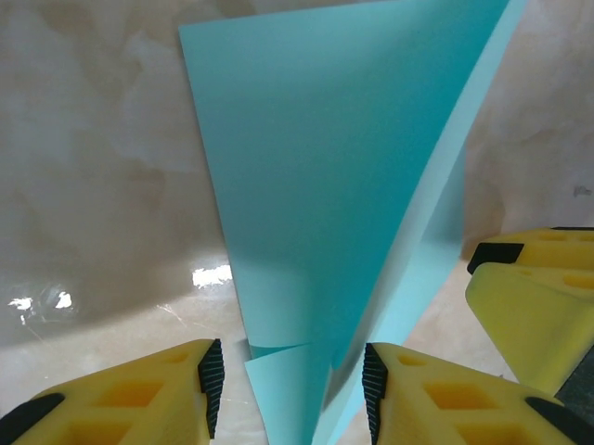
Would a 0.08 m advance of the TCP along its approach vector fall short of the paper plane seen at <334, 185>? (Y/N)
N
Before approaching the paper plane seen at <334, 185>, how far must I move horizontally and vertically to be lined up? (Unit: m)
0.013 m to the right, 0.032 m up
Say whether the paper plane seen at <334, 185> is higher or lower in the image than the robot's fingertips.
higher
